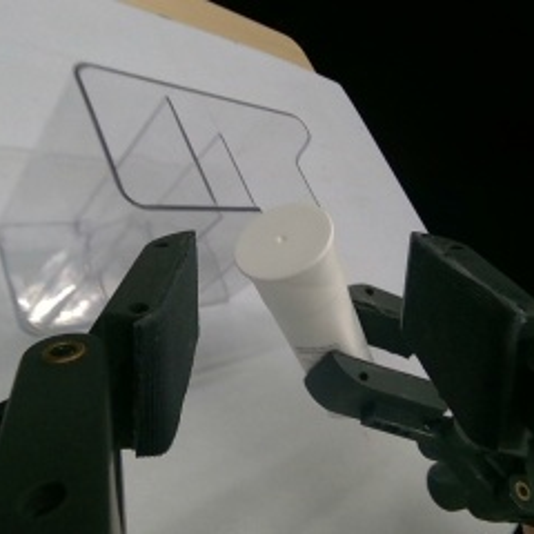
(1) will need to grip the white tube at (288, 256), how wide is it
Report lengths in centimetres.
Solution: 2.2 centimetres
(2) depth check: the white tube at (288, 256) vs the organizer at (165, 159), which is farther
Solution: The organizer
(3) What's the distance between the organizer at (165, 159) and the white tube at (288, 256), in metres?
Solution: 0.131 metres
